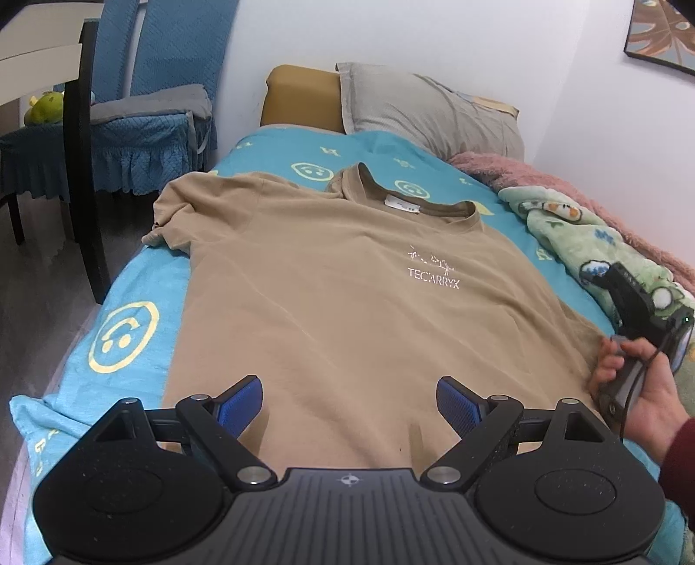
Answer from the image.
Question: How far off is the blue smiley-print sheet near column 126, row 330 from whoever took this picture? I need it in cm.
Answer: I'd estimate 21.4 cm.

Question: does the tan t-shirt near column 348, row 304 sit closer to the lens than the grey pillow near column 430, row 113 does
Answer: Yes

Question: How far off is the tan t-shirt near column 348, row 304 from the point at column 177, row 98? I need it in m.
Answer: That's roughly 0.946 m.

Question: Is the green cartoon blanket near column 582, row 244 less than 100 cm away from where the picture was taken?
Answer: Yes

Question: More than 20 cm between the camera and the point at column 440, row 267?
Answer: Yes

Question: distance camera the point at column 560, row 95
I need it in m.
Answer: Estimated at 0.934 m.

